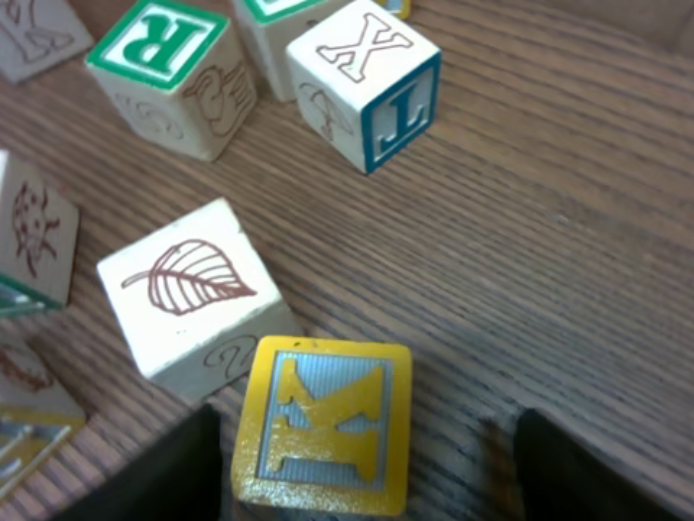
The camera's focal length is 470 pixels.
**If this photo were mirrored left-to-right, would the yellow letter block at [321, 450] then appear to the right of the cream cube at [200, 304]?**
no

**In standard image coordinates, where y grows downward, which of the cream cube at [200, 304] or the yellow letter block at [321, 450] has the smaller y value?**
the cream cube

**After rotating the image 180 degrees, would the green-edged white block at [260, 28] be shown lower than the yellow letter block at [321, 450]?**
yes

**If the wrist camera were rolled a full turn about its viewing axis before the shot, which side of the yellow letter block at [321, 450] would the cream cube at [200, 304] appear on, right or left?**
left

**From the camera's perspective, is 'to the left of the white cube at [366, 62]' a wrong description of where the green-edged white block at [260, 28] is?**
no

**After a horizontal flip of the image, would the green-edged white block at [260, 28] sit on the right side of the white cube at [366, 62]?**
yes

